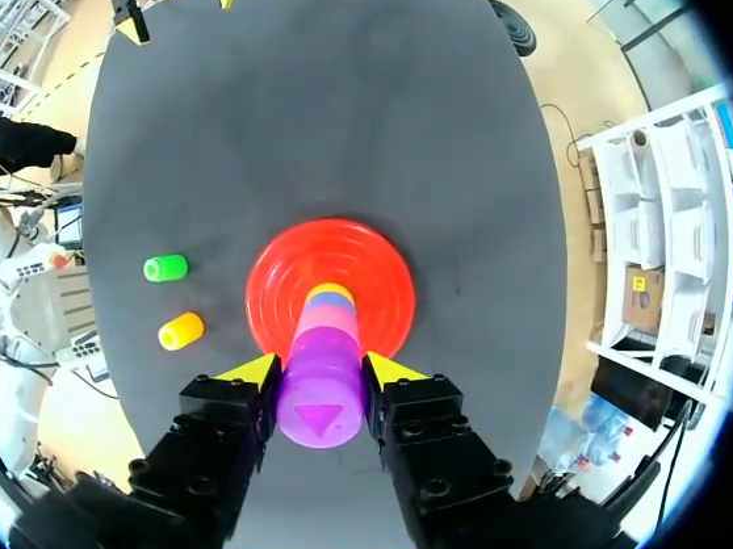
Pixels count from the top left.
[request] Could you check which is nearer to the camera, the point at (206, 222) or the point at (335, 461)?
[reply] The point at (206, 222) sits closer.
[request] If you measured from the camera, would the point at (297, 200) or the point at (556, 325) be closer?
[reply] The closer one is the point at (297, 200).
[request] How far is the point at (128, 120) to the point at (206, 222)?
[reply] About 0.220 m.
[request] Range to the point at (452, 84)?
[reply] Close to 0.267 m.
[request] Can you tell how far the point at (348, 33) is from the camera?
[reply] Looks like 0.248 m.
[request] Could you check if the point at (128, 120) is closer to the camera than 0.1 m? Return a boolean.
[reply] false
